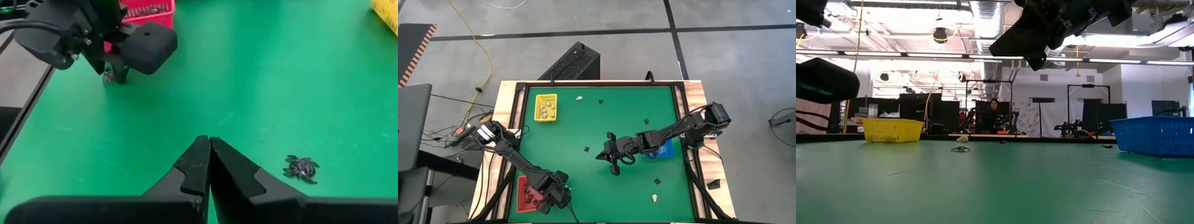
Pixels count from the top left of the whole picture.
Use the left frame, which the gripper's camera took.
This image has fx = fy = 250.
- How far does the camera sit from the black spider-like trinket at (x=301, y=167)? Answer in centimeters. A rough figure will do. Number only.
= 24
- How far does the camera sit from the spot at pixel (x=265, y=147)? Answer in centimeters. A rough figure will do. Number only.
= 26
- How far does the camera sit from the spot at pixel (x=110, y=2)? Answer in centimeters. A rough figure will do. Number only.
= 24
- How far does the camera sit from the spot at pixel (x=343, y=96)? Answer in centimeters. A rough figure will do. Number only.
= 29
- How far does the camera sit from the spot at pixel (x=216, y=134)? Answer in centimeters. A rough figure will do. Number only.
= 28
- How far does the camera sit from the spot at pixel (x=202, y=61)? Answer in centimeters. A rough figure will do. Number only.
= 35
